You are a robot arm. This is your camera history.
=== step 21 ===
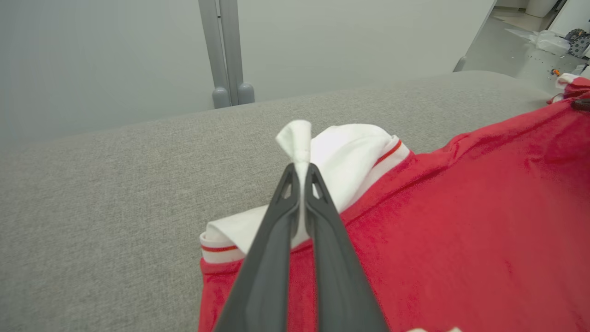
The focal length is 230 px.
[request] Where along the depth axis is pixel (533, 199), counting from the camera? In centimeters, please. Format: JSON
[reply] {"result_cm": 18.7}
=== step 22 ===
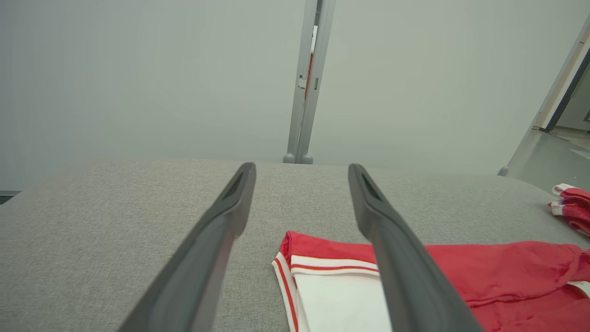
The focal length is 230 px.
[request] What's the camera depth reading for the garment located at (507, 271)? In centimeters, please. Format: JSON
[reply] {"result_cm": 24.3}
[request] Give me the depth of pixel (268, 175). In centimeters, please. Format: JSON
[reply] {"result_cm": 39.8}
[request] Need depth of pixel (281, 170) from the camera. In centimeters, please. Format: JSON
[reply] {"result_cm": 43.0}
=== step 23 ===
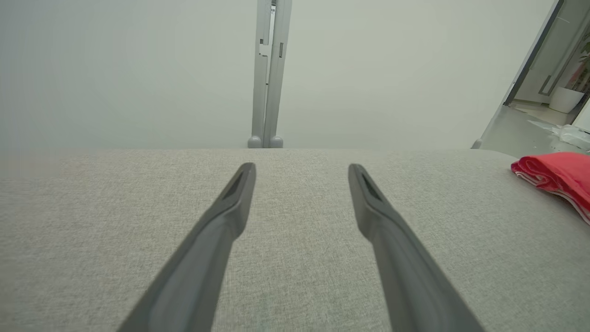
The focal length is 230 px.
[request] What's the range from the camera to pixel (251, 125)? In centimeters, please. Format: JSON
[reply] {"result_cm": 66.2}
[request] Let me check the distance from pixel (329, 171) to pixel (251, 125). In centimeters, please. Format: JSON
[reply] {"result_cm": 40.1}
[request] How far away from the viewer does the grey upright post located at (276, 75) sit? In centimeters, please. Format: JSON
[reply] {"result_cm": 60.9}
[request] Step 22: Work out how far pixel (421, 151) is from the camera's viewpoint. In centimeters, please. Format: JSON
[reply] {"result_cm": 87.8}
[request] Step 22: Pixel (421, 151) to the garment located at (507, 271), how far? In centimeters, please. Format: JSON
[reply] {"result_cm": 70.0}
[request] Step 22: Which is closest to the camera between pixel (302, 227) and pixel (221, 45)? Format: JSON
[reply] {"result": "pixel (302, 227)"}
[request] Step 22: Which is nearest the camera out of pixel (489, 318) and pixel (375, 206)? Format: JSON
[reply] {"result": "pixel (375, 206)"}
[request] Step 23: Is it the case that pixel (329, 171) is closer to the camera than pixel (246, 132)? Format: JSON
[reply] {"result": true}
